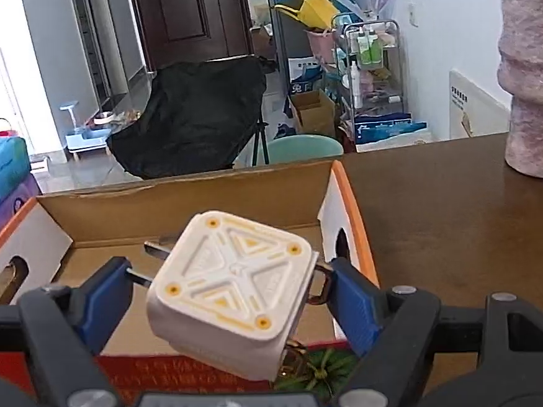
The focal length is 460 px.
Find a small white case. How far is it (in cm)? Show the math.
Pixel: (226, 296)
Opposite edges: (162, 265), (297, 317)
Span in pixels = sqrt((297 - 162)^2 + (317 - 265)^2) = 145 px
Physical span: about 3.9 cm
Distance = focal length * physical span / span in pixels = 460 * 3.9 / 145 = 12.4 cm
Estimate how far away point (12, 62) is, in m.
2.61
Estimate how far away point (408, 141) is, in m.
1.63
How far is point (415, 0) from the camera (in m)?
1.63
